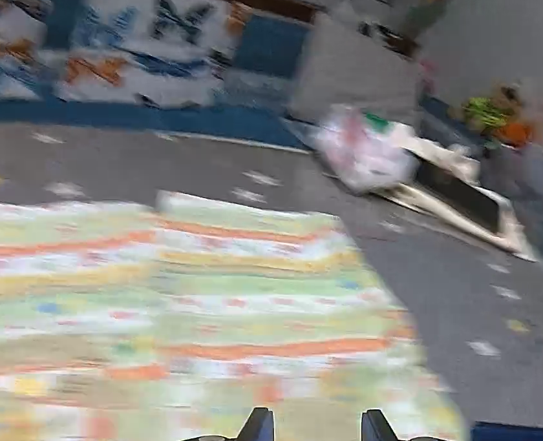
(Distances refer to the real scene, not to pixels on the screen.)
* **the spot at (236,53) to the spot at (481,290) straight line:** 159.4 cm.
* **closer to camera (the spot at (275,364) vs the spot at (136,265)):** The spot at (275,364).
* **range to the spot at (236,53):** 182.5 cm.
* **sensor-to-spot at (200,354) distance:** 27.2 cm.
* **the spot at (481,290) depth from viewpoint:** 45.3 cm.
* **the spot at (403,371) distance from lens:** 29.2 cm.
